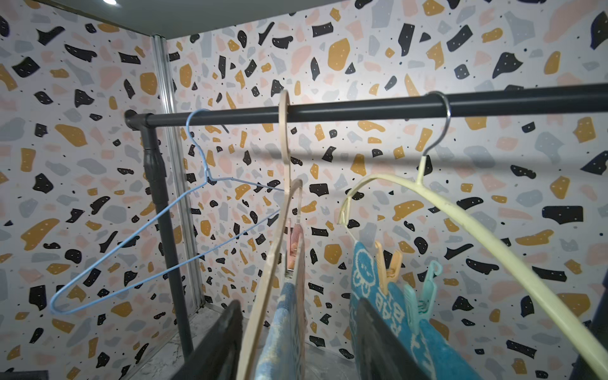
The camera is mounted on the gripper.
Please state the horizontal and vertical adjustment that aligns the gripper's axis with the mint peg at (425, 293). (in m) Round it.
The sideways and vertical offset from the gripper's axis to the mint peg at (425, 293) is 0.13 m to the right and 0.10 m down.

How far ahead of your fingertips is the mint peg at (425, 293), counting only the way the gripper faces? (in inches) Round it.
4 in forward.

